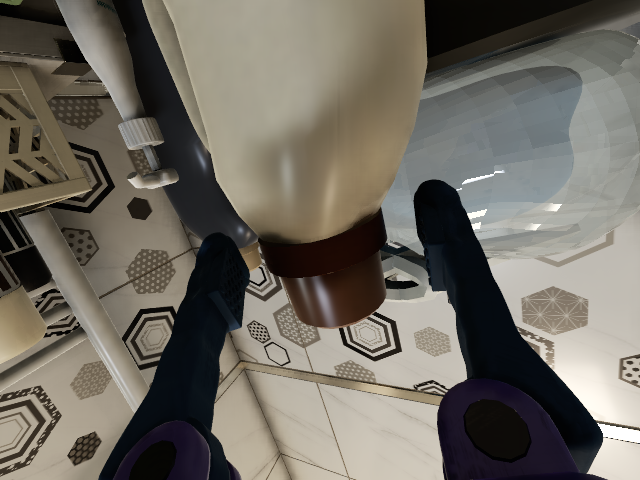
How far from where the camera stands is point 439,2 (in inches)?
4.71

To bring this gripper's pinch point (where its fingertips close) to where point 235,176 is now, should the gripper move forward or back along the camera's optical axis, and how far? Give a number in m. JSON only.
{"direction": "back", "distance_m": 0.038}

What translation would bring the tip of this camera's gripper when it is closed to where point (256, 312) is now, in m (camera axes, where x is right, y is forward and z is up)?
(-0.135, 0.481, -0.154)

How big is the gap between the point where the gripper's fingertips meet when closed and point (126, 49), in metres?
0.210

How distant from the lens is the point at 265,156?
3.24 inches

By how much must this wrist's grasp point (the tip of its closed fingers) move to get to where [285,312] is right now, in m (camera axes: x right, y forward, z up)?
(-0.070, 0.441, -0.144)

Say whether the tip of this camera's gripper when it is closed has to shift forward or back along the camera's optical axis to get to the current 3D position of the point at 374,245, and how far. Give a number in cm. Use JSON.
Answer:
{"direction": "back", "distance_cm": 3.0}

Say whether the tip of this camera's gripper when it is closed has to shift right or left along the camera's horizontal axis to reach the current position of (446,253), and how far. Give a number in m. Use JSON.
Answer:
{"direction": "right", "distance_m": 0.037}

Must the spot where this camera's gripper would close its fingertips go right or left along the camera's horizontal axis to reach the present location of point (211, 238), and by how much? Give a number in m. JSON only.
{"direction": "left", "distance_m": 0.050}

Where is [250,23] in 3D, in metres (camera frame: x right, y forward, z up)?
(-0.015, 0.065, 0.047)

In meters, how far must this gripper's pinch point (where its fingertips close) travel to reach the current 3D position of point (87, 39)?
0.209

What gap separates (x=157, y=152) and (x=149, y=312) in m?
0.319

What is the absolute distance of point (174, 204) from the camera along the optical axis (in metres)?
0.389

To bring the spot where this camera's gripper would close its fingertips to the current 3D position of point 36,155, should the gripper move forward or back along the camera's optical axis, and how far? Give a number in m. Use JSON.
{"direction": "forward", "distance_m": 0.084}

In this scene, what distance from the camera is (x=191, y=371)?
0.082m

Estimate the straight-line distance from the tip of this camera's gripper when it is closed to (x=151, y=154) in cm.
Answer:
17.6

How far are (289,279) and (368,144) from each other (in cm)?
5.9

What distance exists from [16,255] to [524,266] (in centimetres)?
53.1

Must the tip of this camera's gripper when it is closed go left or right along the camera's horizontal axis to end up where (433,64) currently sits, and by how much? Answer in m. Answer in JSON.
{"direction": "right", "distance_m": 0.048}

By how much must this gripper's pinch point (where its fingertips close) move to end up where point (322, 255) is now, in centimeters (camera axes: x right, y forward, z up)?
(-0.1, -3.7, -0.7)
